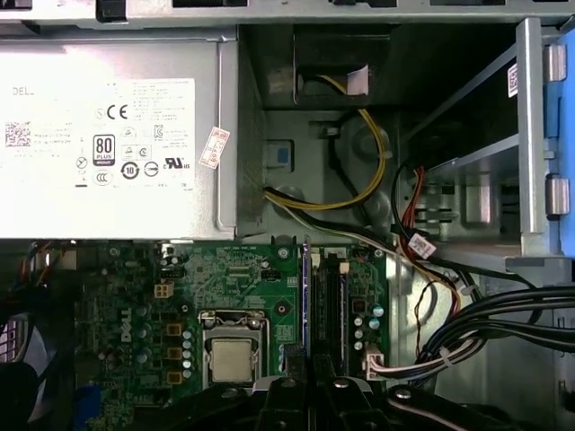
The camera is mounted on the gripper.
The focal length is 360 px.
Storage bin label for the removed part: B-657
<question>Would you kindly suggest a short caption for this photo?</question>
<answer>Inside an open desktop computer</answer>
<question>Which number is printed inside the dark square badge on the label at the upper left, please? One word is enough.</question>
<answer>80</answer>
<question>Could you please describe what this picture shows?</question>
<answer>It shows the inside of an open desktop computer case, with a power supply, a green motherboard and bundles of cables, and a dark gripper at the bottom edge.</answer>
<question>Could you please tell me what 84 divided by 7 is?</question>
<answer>84 divided by 7 is 12.</answer>
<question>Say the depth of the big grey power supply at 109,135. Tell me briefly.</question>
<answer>It's 13.6 cm away.</answer>
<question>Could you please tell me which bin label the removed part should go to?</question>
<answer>Bin B-657</answer>
